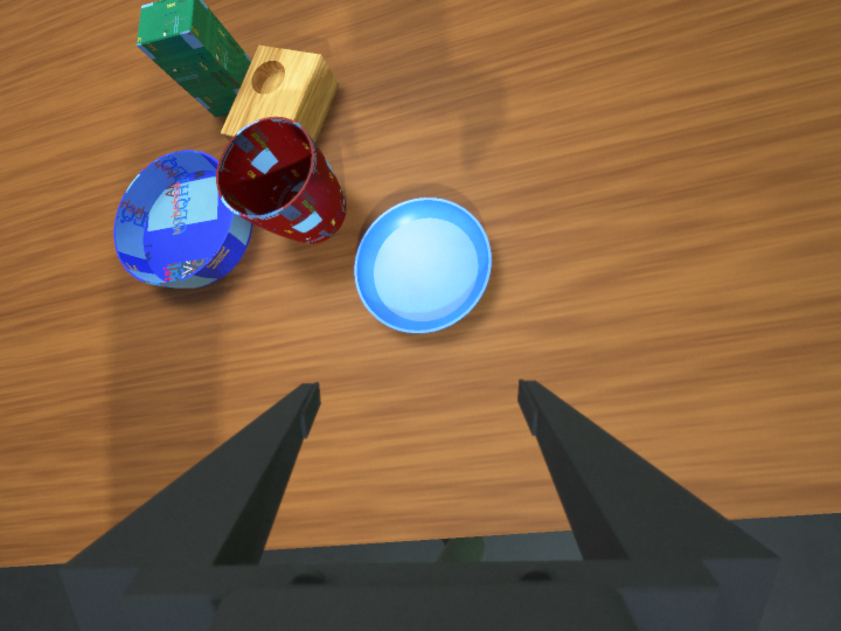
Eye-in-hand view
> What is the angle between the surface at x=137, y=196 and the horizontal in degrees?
83°
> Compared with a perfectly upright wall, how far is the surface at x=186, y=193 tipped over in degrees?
90°
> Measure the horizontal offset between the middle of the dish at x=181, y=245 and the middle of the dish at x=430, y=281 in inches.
7.3 inches
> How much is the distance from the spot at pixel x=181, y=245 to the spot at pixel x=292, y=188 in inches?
3.9 inches
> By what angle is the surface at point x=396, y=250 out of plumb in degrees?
90°
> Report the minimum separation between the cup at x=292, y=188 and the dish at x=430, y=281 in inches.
0.9 inches
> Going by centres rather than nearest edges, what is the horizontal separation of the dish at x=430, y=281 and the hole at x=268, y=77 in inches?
7.1 inches
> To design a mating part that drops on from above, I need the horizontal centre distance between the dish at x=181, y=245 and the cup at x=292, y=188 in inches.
3.9 inches
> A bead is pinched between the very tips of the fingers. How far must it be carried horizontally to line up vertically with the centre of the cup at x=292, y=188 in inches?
6.8 inches
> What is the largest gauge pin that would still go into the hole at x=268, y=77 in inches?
1.1 inches
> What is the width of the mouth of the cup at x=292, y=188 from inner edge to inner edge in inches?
2.4 inches
